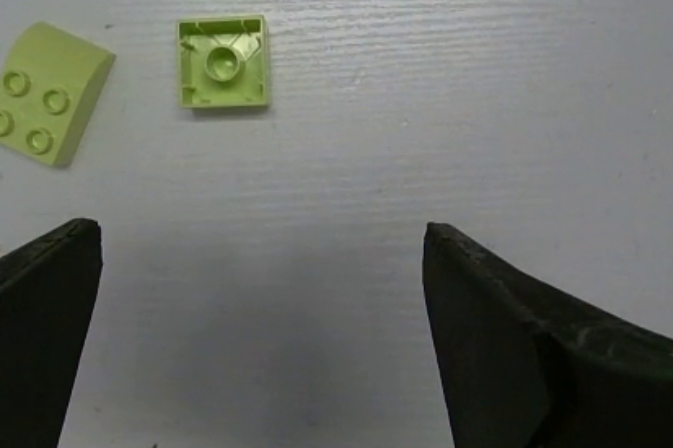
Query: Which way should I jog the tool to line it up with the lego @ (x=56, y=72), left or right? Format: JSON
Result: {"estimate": "left"}
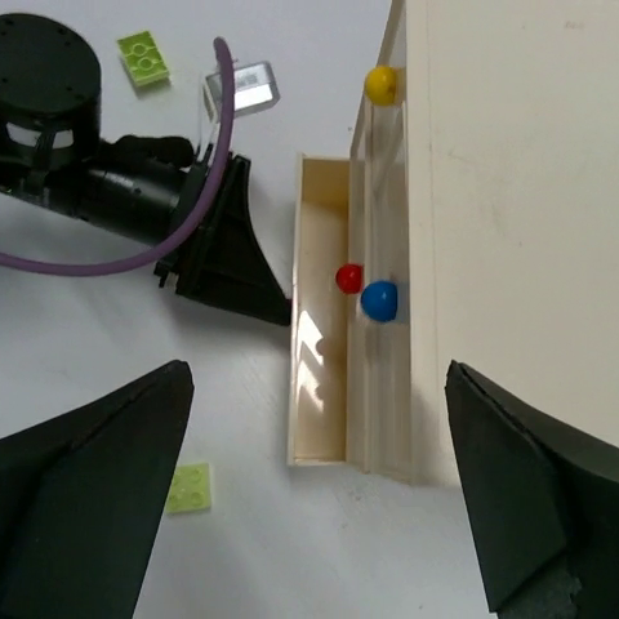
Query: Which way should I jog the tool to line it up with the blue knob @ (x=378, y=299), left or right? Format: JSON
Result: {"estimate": "right"}
